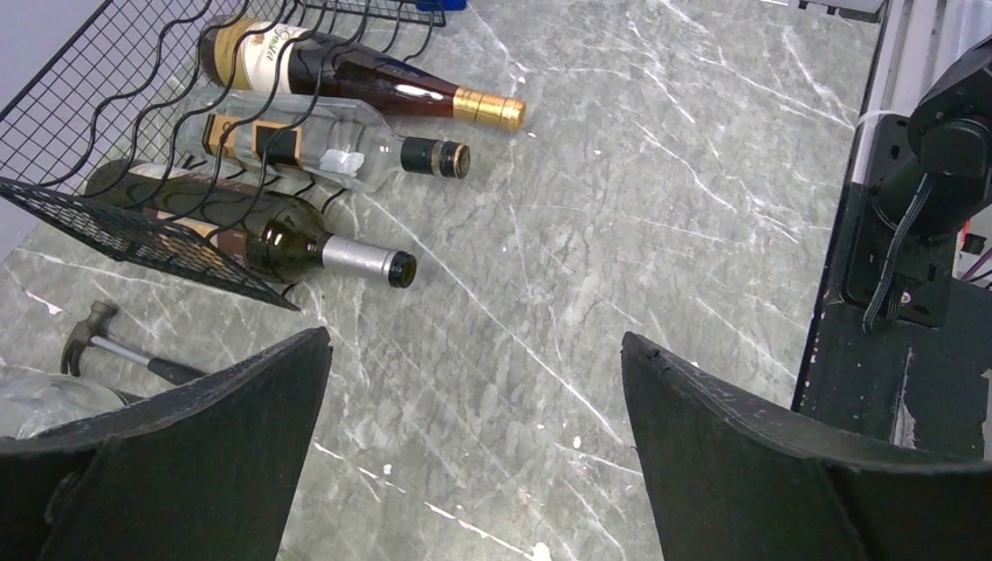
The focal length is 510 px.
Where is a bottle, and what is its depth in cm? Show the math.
Location: (280, 244)
Edge pixels: (235, 260), (268, 192)
Size in pixels = sqrt((268 - 235)^2 + (260 - 192)^2) = 76 px
Actual size: about 6.2 cm
Depth = focal length * actual size / size in pixels = 510 * 6.2 / 76 = 41.6 cm
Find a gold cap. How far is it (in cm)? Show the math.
Location: (480, 108)
Edge pixels: (454, 101), (524, 117)
Size in pixels = sqrt((524 - 454)^2 + (117 - 101)^2) = 72 px
Actual size: about 6.6 cm
Depth = focal length * actual size / size in pixels = 510 * 6.6 / 72 = 46.8 cm
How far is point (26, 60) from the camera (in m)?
0.461
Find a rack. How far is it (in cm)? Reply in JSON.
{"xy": [118, 76], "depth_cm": 53.8}
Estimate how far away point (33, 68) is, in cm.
46.8
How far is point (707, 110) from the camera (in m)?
0.489
